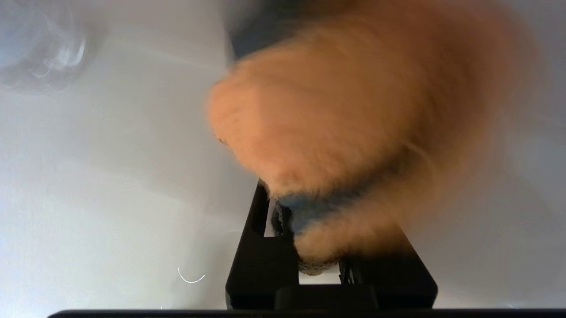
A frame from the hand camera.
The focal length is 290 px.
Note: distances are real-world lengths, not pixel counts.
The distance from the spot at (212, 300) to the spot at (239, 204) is 7.5 cm.
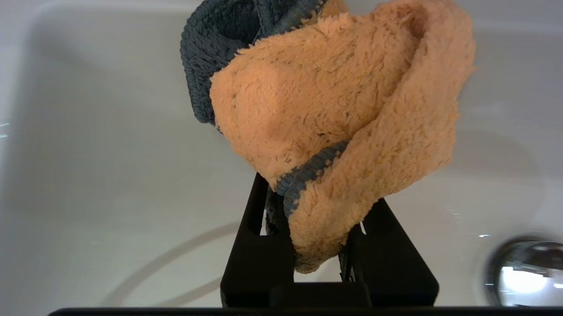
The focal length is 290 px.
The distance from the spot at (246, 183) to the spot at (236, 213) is 2.2 cm.
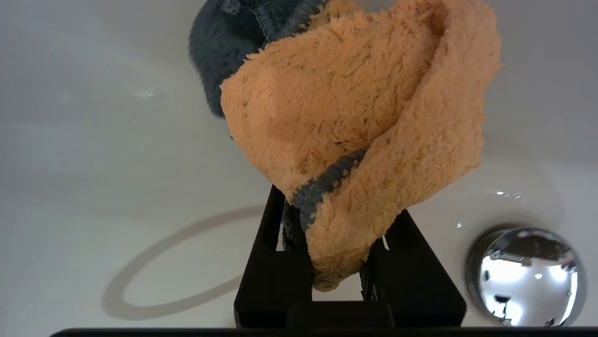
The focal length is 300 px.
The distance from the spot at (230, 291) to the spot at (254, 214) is 6.1 cm.
